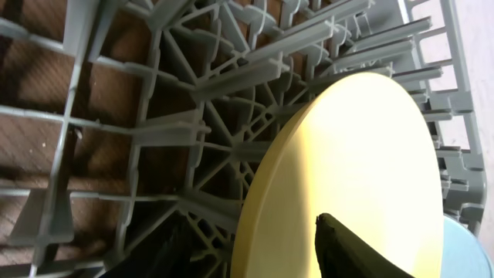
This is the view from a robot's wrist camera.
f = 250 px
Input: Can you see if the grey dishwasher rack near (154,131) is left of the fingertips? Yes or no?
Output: yes
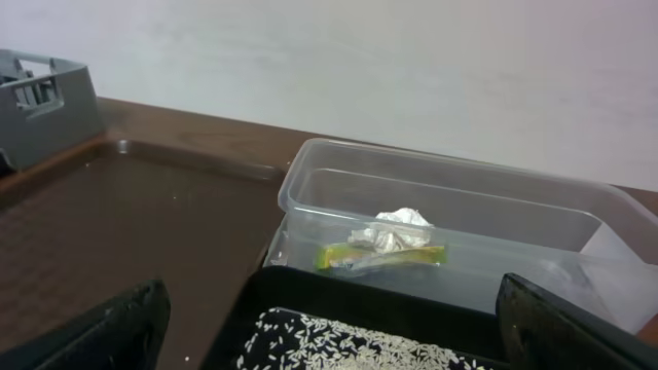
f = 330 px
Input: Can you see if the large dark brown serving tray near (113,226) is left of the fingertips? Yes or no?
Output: yes
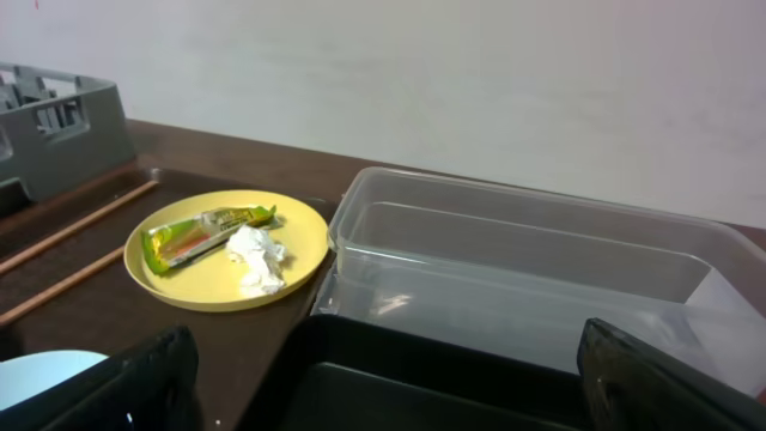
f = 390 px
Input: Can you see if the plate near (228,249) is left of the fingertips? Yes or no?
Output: yes
